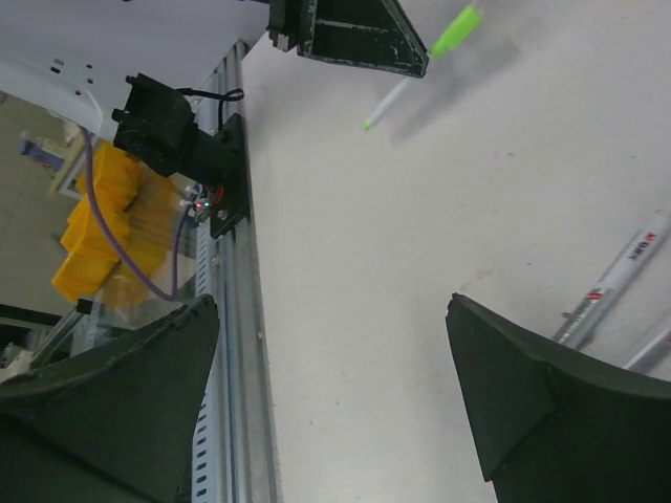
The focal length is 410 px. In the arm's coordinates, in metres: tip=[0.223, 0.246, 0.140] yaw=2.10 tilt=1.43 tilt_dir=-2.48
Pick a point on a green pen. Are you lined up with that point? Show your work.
Green pen: at (469, 20)
Spot straight below the gripper: (483, 362)
Offset right in the picture ≈ 0.053 m, ignoring height (the point only appears left of the landing spot because of the viewpoint)
Offset up in the picture ≈ 0.193 m
Picture right, in the arm's axes = (cos(yaw), sin(yaw)) = (cos(2.10), sin(2.10)) = (-0.505, 0.863)
Picture up, in the arm's axes = (-sin(yaw), cos(yaw)) = (-0.863, -0.505)
Move = offset right · picture right + offset up · picture up = 0.053 · (-0.505, 0.863) + 0.193 · (-0.863, -0.505) = (-0.193, -0.052) m
Target = tip + move = (0.223, 0.246) + (-0.193, -0.052) = (0.030, 0.194) m
Distance to move = √((-0.193)² + (-0.052)²) = 0.200 m
Lined up (within 0.02 m)? 0.200 ≥ 0.02, so no
